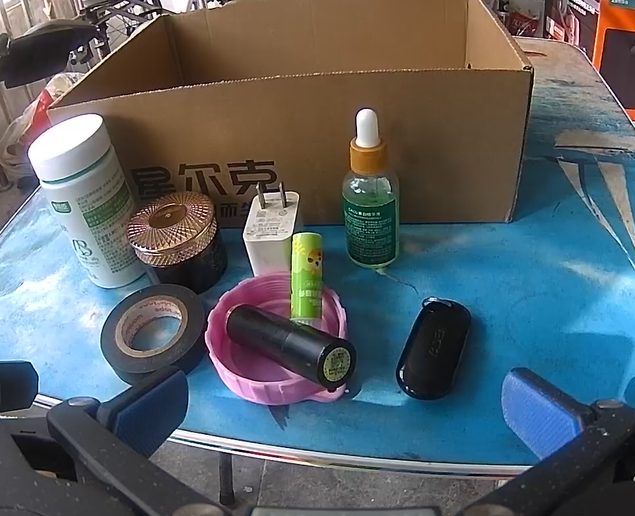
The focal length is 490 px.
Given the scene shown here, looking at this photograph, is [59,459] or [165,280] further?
[165,280]

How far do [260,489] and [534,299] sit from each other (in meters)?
0.55

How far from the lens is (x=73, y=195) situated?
26.9 cm

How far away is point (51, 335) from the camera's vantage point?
0.978ft

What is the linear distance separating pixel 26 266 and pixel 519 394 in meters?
0.38

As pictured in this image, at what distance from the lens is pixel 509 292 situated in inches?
10.99

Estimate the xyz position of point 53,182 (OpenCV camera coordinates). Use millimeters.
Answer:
(-159, -44, 264)

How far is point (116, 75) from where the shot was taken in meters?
0.38

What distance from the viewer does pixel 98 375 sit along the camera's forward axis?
0.887 ft

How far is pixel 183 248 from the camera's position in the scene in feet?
0.93

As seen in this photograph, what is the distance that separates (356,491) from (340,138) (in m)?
0.55

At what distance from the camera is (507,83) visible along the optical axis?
0.825 ft

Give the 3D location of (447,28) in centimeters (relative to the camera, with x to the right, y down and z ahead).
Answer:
(12.4, -22.3, 43.2)

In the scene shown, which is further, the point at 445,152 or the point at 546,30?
the point at 546,30

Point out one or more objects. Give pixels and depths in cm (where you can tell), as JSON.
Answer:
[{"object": "black oval case", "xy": [434, 349], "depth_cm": 24.1}, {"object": "open brown cardboard box", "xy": [337, 144]}]

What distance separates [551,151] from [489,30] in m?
0.12

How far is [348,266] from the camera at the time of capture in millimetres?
313

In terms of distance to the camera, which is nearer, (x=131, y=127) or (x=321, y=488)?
(x=131, y=127)
